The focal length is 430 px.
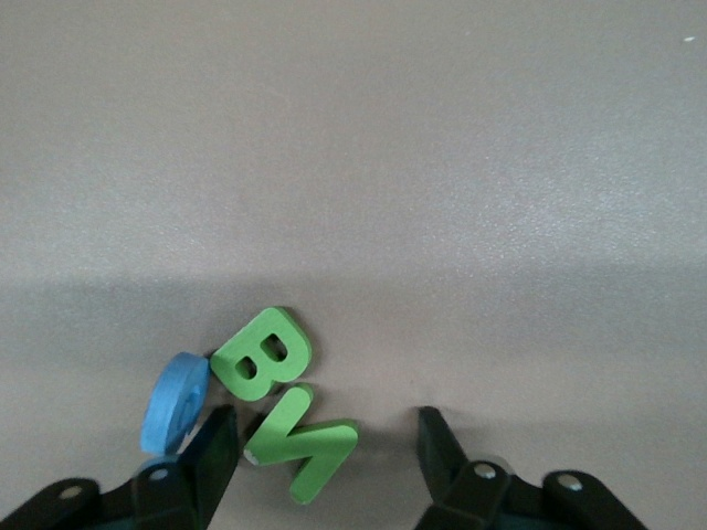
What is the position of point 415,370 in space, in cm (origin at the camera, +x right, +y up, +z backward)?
(2.1, -3.7, -15.0)

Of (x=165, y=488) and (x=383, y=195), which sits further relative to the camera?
(x=383, y=195)

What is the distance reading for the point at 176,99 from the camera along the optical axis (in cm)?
15.6

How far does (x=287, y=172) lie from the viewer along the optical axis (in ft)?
0.50

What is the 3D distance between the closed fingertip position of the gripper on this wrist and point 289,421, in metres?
0.02

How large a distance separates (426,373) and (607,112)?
0.11 m

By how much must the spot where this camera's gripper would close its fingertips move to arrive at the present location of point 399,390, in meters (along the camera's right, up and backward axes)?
(0.026, 0.016, 0.013)

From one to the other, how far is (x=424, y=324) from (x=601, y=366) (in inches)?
2.49

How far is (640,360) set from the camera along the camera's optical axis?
5.80 inches

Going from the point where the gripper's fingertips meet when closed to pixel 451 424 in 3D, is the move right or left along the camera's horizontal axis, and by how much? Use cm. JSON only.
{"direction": "right", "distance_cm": 4.4}

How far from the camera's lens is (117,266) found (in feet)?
0.51

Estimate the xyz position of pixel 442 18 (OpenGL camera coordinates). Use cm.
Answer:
(3.1, 8.9, -15.3)

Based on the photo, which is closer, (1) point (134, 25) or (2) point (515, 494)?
(2) point (515, 494)

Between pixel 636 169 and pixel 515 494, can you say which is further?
pixel 636 169

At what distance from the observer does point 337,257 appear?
0.15m

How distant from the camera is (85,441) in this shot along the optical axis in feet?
0.51

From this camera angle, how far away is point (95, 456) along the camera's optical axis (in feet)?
0.51

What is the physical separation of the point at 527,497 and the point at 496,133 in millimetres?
115

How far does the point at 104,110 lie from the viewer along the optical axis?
0.515 ft

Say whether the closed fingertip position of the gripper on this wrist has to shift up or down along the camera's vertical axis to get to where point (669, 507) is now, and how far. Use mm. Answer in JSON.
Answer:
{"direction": "down", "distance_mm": 23}

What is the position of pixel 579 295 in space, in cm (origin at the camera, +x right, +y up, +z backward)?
(7.8, -1.0, -14.9)

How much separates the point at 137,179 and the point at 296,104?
0.212 feet

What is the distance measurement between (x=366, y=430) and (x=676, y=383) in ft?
0.36

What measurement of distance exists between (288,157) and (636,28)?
13.2cm

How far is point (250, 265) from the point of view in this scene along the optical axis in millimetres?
154
